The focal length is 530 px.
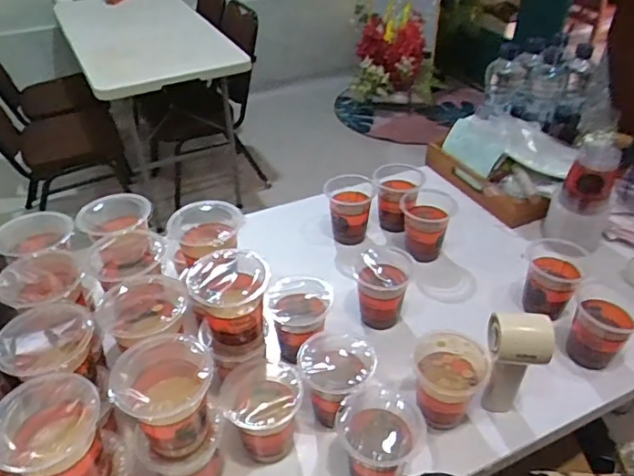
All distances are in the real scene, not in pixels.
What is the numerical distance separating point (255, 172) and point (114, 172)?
628 mm

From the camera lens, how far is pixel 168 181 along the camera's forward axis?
2408 millimetres

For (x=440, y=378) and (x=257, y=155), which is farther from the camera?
(x=257, y=155)

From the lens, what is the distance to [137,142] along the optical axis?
7.679 ft

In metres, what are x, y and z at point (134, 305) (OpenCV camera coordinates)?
(-0.197, 0.073, 0.572)

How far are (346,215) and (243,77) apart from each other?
132.8 cm

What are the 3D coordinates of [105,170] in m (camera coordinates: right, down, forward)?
(-0.889, -0.281, 2.223)

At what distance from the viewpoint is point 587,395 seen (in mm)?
698

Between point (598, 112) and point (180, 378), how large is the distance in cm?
93.5

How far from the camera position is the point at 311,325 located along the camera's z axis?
0.687 m

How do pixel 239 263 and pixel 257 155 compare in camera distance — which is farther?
pixel 257 155

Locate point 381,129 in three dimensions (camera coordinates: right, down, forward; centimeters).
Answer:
(34.0, -57.6, 280.3)

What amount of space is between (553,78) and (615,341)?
0.544 metres

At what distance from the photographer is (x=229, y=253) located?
1.996 feet

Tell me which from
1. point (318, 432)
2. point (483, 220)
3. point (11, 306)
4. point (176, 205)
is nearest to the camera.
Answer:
point (11, 306)

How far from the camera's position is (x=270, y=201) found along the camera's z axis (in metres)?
2.625

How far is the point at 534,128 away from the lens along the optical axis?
1.004m

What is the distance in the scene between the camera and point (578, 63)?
100.7cm

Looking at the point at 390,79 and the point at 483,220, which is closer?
the point at 483,220

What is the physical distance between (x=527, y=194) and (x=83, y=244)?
716mm

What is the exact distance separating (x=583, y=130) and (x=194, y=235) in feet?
2.662

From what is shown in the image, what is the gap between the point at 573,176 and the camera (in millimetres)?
835

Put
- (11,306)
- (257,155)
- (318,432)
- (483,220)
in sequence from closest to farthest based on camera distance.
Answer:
(11,306) → (318,432) → (483,220) → (257,155)
